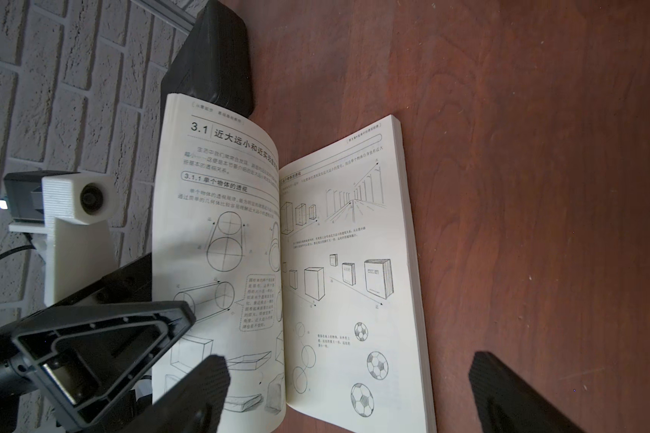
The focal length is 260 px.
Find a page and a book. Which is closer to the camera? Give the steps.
Page: at (217, 176), depth ≈ 21.9 cm
Book: at (321, 309), depth ≈ 27.0 cm
Depths: 21.9 < 27.0
Closer to the camera: page
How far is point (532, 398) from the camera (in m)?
0.074
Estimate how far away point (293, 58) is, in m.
0.364
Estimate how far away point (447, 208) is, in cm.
21.4
